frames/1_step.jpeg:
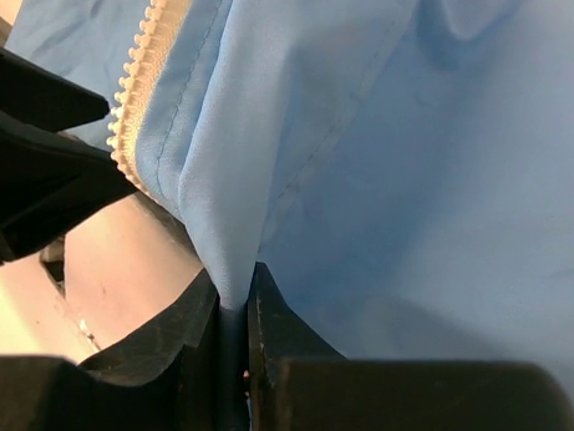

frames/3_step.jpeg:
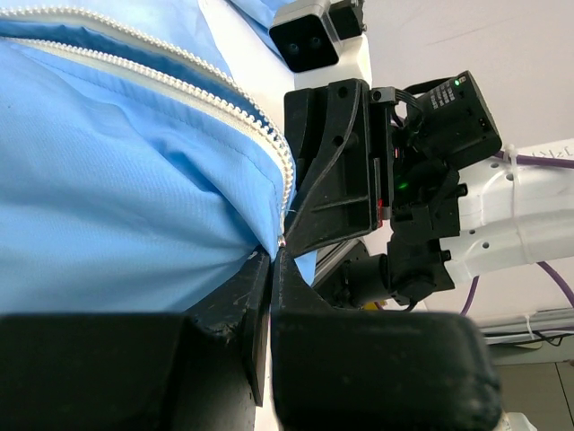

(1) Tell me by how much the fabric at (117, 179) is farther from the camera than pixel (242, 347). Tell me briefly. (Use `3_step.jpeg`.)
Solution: About 4 cm further away.
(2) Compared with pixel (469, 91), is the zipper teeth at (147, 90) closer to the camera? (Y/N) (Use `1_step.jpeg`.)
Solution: Y
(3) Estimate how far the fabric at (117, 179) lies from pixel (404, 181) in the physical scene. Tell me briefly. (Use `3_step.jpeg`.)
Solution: It's about 27 cm.
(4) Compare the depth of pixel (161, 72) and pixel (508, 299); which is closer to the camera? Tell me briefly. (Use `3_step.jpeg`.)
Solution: Pixel (161, 72), by the look of it.
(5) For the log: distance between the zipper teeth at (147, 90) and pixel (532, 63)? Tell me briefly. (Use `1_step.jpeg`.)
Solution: Around 14 cm, point to point.
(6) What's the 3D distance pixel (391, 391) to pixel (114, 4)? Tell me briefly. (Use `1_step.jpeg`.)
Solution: I'd say 38 cm.
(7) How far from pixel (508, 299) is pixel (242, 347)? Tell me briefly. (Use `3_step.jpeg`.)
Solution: The distance is about 76 cm.
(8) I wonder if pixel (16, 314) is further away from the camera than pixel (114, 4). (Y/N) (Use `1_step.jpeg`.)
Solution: Y
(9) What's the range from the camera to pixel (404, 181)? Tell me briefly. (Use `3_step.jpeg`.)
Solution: 33 cm or so.
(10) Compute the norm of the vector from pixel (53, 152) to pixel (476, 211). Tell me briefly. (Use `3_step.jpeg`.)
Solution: Roughly 33 cm in a straight line.
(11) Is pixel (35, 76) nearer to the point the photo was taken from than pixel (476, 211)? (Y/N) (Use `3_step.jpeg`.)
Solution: Y
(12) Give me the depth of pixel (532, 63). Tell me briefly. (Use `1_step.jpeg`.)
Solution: 18 cm, roughly.
